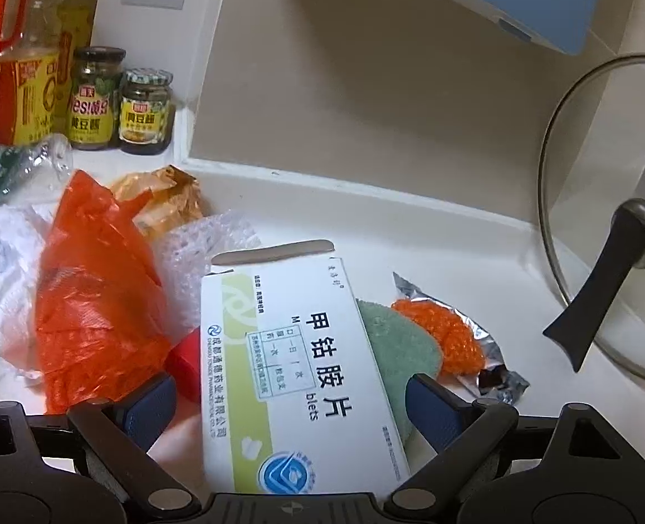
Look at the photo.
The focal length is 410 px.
As far as I can tell, the surface at (199, 170) is 33.6 centimetres from the camera.
The camera is separated from the surface at (86, 371) by 14.9 centimetres.
Relative to the camera, the surface at (234, 303) is deeper than the surface at (254, 426) by 4.5 centimetres.
Out of the surface at (489, 466) and the surface at (605, 361), closest to the camera is the surface at (489, 466).
The surface at (195, 47) lies at roughly 47.8 centimetres from the camera.
